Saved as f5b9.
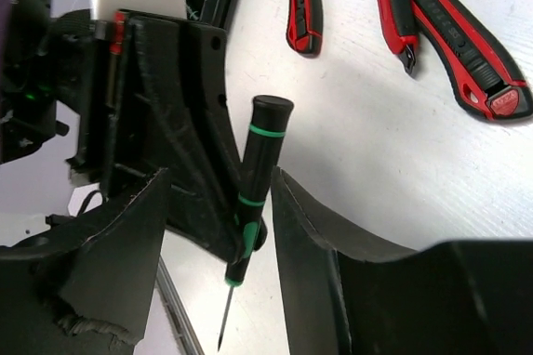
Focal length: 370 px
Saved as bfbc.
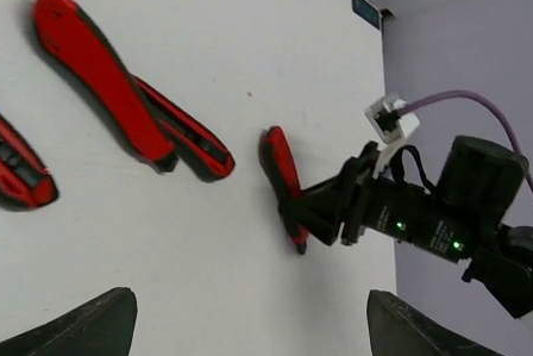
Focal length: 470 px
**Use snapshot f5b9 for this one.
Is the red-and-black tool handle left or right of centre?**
right

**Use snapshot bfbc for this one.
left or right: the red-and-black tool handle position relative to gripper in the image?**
left

